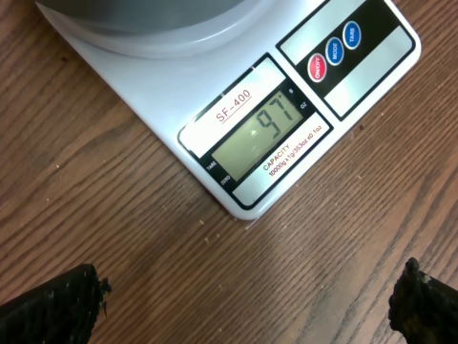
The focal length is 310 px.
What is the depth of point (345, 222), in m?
0.185
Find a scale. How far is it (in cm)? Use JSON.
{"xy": [250, 85], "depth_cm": 16.6}
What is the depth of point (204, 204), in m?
0.179
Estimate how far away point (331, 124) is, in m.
0.173
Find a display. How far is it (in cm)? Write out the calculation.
Location: (272, 122)
Edge pixels: (223, 168), (291, 103)
Apparent span = √((291 - 223)² + (168 - 103)²) = 94 px
True span ≈ 5.1 cm
Distance = focal length · true span / apparent span = 310 · 5.1 / 94 = 16.8 cm
